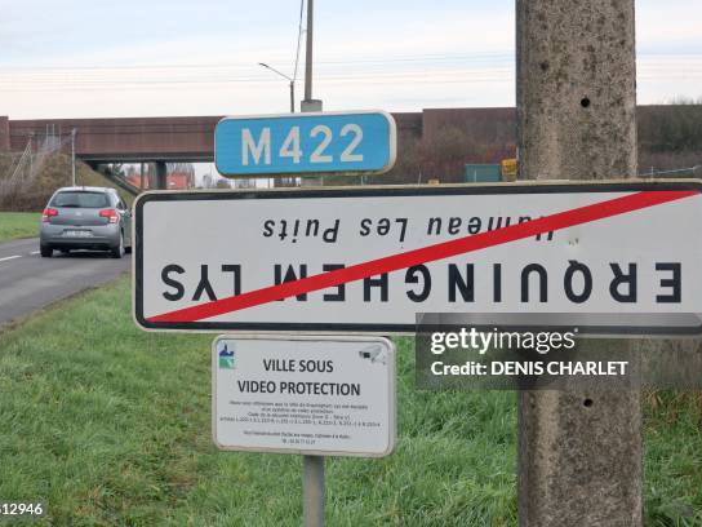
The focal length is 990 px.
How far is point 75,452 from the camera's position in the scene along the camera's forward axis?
5.00 metres

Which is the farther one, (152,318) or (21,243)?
(21,243)

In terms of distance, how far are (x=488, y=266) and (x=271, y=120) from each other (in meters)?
0.61

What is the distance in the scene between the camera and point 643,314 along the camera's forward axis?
2.09 m

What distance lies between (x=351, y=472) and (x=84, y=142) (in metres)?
65.3

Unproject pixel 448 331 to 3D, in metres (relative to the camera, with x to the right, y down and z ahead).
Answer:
(0.21, 0.15, 2.17)

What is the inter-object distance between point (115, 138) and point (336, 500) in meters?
64.0

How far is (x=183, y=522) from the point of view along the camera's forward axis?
422cm

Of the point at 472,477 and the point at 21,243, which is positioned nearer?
the point at 472,477

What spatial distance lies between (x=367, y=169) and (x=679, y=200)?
0.67m

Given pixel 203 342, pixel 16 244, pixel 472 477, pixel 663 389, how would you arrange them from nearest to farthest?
pixel 472 477 < pixel 663 389 < pixel 203 342 < pixel 16 244

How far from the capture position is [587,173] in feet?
7.27

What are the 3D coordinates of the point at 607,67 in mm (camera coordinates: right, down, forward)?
(575, -438, 2219)

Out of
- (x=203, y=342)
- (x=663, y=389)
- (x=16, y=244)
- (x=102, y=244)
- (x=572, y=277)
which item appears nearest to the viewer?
(x=572, y=277)

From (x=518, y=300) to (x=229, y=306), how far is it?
2.16 feet

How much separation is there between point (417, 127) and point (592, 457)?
58328mm

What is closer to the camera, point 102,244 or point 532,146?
point 532,146

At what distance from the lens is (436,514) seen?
404 cm

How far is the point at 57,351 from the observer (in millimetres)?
7431

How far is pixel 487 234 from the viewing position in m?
2.17

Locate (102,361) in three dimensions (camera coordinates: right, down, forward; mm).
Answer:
(-1870, 733, 7422)

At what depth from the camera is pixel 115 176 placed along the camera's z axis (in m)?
75.6

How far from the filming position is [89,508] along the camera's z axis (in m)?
4.33
